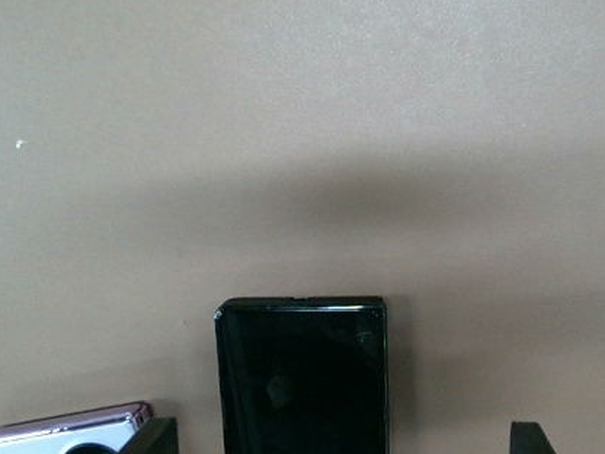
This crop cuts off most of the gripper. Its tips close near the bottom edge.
* **the longer black slab phone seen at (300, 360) along-axis distance ahead of gripper (centimetres):** 6.7
* **the longer black slab phone side relative to gripper (left/right):** left
